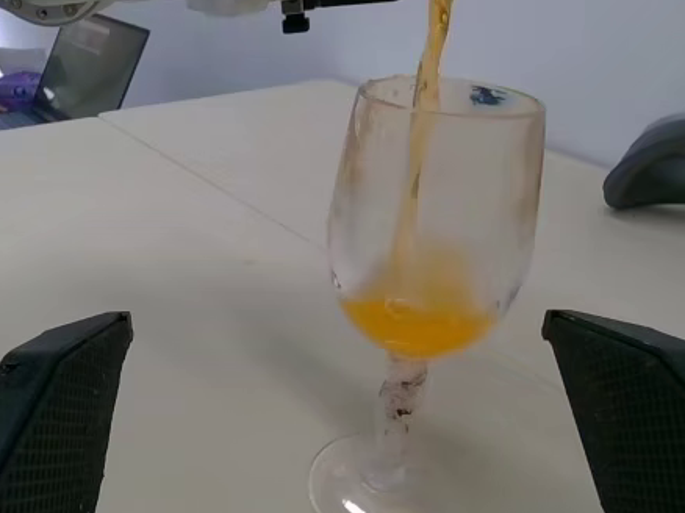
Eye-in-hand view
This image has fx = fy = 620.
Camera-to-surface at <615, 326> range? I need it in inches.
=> 3.7 inches
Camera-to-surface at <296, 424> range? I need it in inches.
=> 11.6 inches
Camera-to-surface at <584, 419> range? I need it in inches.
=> 3.7 inches
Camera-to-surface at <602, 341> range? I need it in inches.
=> 3.6 inches
